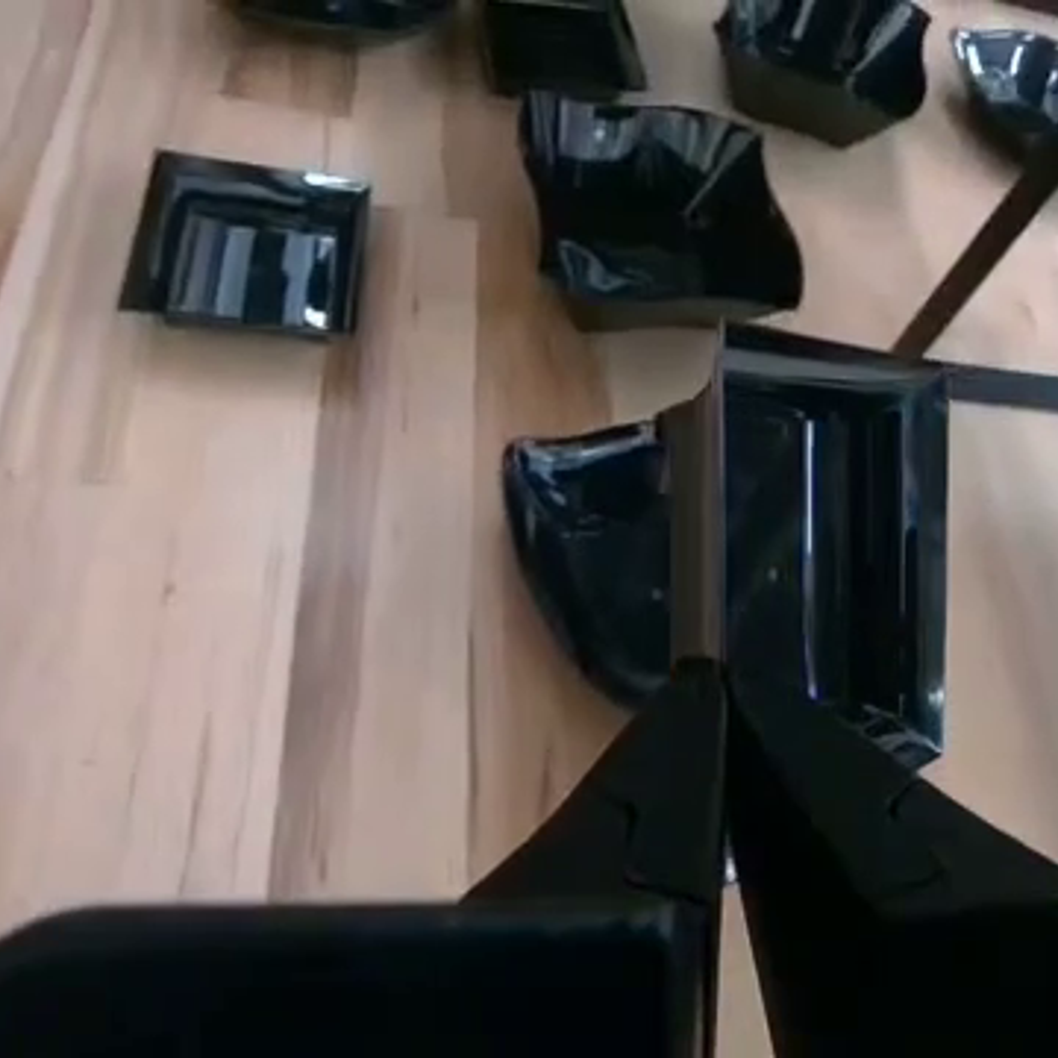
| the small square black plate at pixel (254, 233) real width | 6.3 cm |
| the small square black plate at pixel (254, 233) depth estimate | 28.4 cm |
